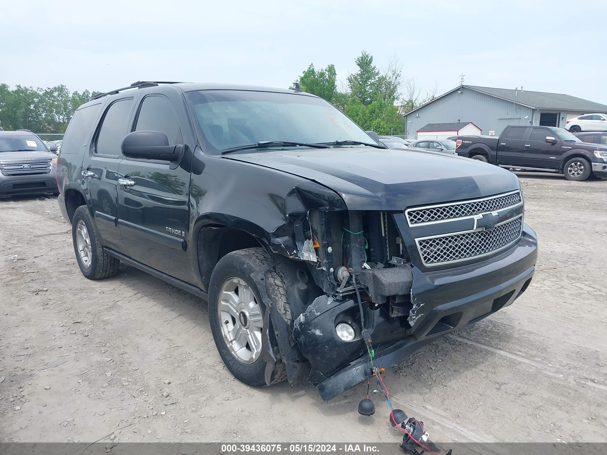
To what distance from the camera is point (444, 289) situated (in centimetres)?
261

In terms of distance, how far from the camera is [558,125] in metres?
44.3

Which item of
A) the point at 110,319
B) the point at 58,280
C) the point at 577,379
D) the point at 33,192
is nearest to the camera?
the point at 577,379

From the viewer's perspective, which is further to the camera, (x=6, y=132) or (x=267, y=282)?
(x=6, y=132)

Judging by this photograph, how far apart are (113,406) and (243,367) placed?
822 mm

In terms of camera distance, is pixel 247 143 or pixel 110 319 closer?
pixel 247 143

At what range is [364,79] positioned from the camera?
64125 mm

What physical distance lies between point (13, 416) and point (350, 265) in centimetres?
223

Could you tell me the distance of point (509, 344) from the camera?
367cm

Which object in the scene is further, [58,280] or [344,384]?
[58,280]

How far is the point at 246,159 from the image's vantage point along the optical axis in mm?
3182

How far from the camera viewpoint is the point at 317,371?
265 centimetres

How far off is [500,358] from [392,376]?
32.6 inches

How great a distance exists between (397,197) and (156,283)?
142 inches

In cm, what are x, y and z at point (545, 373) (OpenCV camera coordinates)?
(161, 97, 323)

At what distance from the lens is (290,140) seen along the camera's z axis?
3779 mm

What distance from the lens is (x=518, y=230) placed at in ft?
10.9

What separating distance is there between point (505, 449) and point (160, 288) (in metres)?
3.78

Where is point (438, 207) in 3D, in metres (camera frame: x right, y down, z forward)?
(0.75, -0.11, 2.68)

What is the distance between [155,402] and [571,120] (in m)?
39.2

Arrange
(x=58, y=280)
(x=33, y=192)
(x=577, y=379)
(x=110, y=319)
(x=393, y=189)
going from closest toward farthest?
(x=393, y=189) → (x=577, y=379) → (x=110, y=319) → (x=58, y=280) → (x=33, y=192)

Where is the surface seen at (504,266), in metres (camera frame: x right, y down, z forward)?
(1.22, 0.24, 2.94)

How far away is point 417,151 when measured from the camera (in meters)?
3.98
